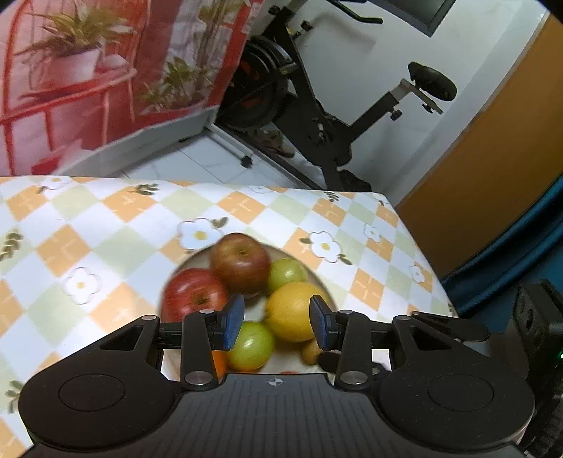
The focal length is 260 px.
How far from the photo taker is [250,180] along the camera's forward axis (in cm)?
119.1

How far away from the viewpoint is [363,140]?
1.268 metres

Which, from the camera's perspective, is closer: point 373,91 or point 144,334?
point 144,334

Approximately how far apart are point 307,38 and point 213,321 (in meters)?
1.457

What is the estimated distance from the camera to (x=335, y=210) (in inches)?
17.99

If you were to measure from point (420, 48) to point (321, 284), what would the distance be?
1.242m

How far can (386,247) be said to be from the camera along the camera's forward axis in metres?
0.448

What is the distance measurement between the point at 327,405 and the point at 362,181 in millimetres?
1440

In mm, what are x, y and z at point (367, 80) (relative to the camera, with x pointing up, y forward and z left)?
(770, 1068, -447)

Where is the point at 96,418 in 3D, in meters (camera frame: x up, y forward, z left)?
(-0.040, 0.038, 0.040)

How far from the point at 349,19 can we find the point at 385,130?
616mm

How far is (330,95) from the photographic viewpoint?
47.23 inches

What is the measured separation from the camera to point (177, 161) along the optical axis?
108.6cm

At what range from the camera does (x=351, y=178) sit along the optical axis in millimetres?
1353

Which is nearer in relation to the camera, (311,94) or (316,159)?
(311,94)

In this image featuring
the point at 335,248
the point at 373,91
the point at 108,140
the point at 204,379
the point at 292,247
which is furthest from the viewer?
the point at 373,91

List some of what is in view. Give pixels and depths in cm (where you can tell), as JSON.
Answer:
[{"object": "large yellow citrus", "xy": [292, 309], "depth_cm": 22.1}, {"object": "small brownish fruit", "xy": [311, 350]}, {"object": "dark red apple", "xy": [241, 263], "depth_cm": 24.4}, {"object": "plate", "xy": [197, 257], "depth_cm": 26.6}, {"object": "brighter red apple", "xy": [189, 292], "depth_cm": 20.4}]

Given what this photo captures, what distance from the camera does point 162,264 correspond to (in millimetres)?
272
